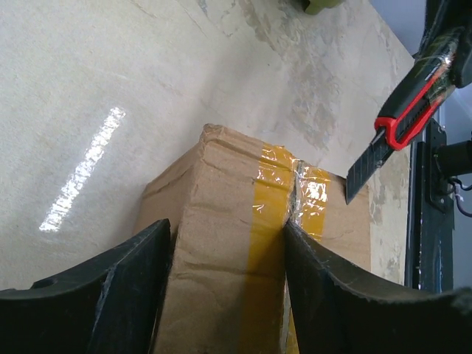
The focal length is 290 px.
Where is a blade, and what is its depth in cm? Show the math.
Position in the image: (379, 151)
Endpoints: (357, 160), (374, 172)
Span in pixels = sqrt((374 - 357)^2 + (172 - 160)^2) = 21 px
True span ≈ 1.3 cm
Depth = focal length * true span / span in pixels = 290 * 1.3 / 21 = 18.0 cm
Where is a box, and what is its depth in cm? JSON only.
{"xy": [228, 195], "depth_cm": 12.7}
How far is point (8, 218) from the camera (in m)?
0.188
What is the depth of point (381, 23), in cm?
58.8
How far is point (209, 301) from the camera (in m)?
0.112
